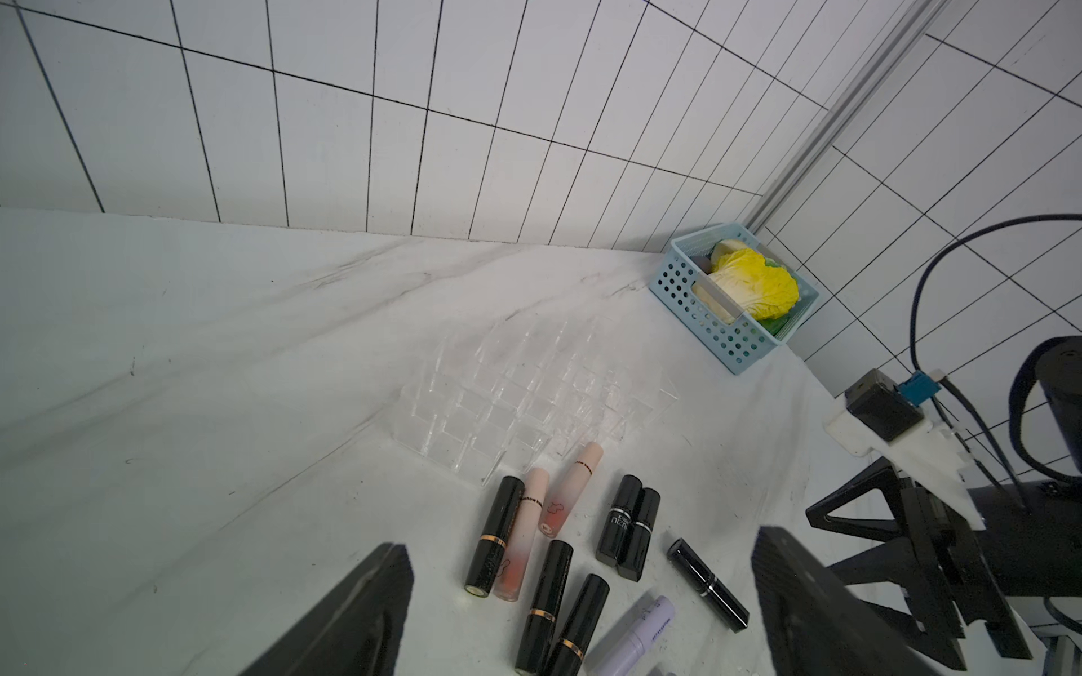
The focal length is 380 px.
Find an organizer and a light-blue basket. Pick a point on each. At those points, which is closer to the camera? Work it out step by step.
Organizer: pixel (524, 390), depth ≈ 38.7 cm
Light-blue basket: pixel (738, 341), depth ≈ 53.1 cm
Depths: 38.7 < 53.1
Closer: organizer
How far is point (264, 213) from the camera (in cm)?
39.5
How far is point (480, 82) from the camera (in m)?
0.398
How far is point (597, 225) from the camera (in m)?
0.617
